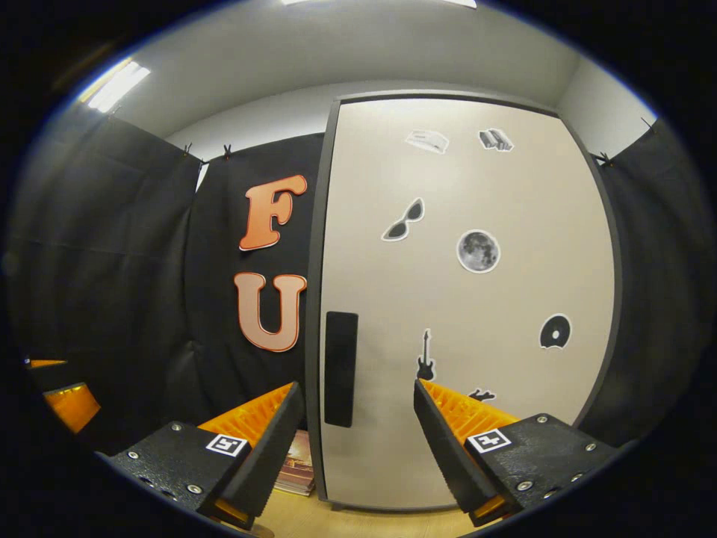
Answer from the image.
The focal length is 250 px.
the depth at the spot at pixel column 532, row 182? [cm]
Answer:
About 21.2cm.
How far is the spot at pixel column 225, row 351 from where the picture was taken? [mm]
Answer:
It's roughly 810mm from the lens.
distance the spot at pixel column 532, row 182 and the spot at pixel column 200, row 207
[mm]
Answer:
About 1272mm.
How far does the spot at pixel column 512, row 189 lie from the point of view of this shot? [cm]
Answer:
Its depth is about 21.8cm.
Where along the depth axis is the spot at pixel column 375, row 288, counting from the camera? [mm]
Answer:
The depth is 243mm.
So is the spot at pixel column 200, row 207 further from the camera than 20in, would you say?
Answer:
Yes.
